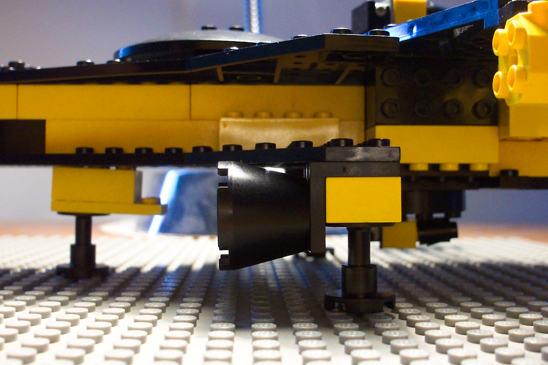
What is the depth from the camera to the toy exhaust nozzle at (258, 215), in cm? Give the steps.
Edges: (232, 161), (232, 269)
True span parallel to the image plane: about 2.4 cm
Span in pixels = 269 - 161 = 108 px
Focal length: about 750 px
Depth = focal length * true span / span in pixels = 750 * 2.4 / 108 = 16.7 cm
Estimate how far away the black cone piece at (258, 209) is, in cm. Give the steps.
Edges: (233, 161), (233, 269)
True span parallel to the image plane: about 2.4 cm
Span in pixels = 269 - 161 = 108 px
Depth = focal length * true span / span in pixels = 750 * 2.4 / 108 = 16.7 cm
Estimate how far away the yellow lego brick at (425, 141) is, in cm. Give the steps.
Edges: (367, 138), (498, 139)
True span parallel to the image plane: about 3.5 cm
Span in pixels = sqrt((498 - 367)^2 + (139 - 138)^2) = 131 px
Depth = focal length * true span / span in pixels = 750 * 3.5 / 131 = 20.0 cm
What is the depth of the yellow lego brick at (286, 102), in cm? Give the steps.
Edges: (190, 102), (364, 103)
True span parallel to the image plane: about 4.9 cm
Span in pixels = sqrt((364 - 190)^2 + (103 - 102)^2) = 174 px
Depth = focal length * true span / span in pixels = 750 * 4.9 / 174 = 21.1 cm
